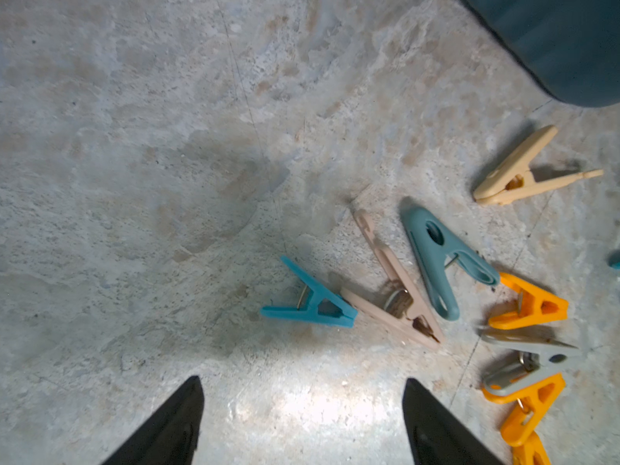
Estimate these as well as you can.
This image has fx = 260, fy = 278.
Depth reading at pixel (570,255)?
roughly 164 mm
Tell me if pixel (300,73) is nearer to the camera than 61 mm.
nope
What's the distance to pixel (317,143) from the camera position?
roughly 140 mm
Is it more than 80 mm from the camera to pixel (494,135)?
yep
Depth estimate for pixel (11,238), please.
roughly 115 mm
